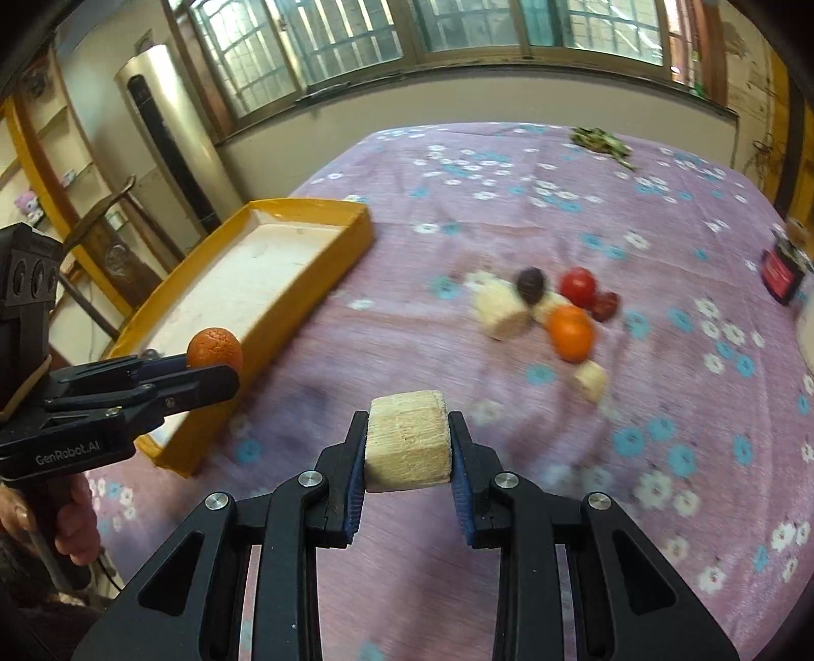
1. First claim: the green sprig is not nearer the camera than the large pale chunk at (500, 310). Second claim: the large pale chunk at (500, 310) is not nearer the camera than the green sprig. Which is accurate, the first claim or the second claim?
the first claim
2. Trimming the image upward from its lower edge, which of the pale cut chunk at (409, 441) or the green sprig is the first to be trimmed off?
the pale cut chunk
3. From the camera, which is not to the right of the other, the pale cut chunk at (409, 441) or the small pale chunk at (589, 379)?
the pale cut chunk
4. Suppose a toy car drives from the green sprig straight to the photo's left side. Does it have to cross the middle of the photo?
yes
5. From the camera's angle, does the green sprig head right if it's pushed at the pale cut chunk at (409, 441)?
no
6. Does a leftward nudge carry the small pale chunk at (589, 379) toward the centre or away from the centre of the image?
toward the centre
